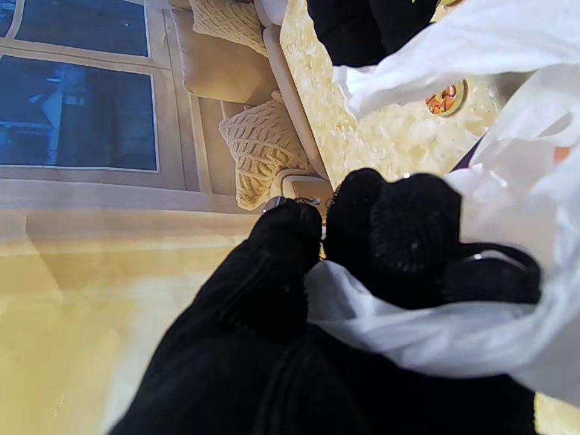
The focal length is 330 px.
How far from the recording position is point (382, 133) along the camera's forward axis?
48.9cm

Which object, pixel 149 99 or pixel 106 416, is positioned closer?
pixel 106 416

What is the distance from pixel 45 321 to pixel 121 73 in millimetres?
448

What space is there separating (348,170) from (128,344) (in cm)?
42.0

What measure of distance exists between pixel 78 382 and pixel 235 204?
30.9 centimetres

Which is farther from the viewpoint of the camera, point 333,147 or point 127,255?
point 333,147

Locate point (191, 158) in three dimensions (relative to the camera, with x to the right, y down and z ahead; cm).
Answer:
(-16.3, -9.8, 56.3)

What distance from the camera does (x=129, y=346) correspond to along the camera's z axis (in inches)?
15.86

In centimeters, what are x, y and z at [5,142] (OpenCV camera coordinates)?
(-38.7, -10.1, 46.3)

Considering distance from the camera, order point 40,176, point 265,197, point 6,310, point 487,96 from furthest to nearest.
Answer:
point 265,197 → point 40,176 → point 6,310 → point 487,96

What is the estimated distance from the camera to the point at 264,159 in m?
0.63

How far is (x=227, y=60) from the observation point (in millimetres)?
772

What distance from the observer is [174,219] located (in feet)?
1.63

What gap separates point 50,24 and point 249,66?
38.8 centimetres

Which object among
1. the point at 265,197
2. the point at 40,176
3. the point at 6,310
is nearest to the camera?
the point at 6,310

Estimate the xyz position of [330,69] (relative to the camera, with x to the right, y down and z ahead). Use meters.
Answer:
(0.079, -0.281, 0.631)

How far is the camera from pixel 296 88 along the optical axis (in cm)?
77.0

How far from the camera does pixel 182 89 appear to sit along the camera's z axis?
2.120 feet

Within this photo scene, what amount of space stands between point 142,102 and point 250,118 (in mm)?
198

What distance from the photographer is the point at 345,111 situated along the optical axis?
0.58 m

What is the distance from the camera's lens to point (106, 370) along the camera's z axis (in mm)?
383

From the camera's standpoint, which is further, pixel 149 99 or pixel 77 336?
pixel 149 99

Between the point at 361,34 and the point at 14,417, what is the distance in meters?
0.47
